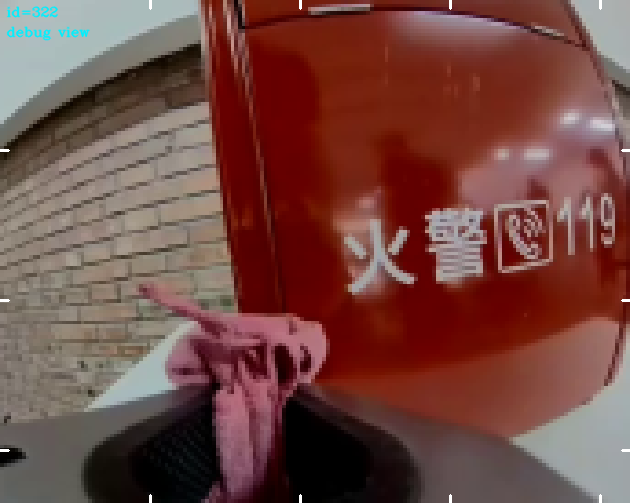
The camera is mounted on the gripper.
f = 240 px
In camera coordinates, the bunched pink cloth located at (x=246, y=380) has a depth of 0.08 m.
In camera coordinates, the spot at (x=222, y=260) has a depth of 0.54 m.
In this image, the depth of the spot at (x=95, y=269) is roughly 0.50 m.
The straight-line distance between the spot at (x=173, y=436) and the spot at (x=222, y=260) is 0.51 m.
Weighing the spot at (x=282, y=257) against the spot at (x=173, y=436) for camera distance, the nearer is the spot at (x=173, y=436).
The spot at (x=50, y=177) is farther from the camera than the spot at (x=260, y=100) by 0.34 m.
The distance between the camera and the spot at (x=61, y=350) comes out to 0.50 m.
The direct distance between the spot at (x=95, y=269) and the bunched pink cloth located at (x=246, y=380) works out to 0.72 m.
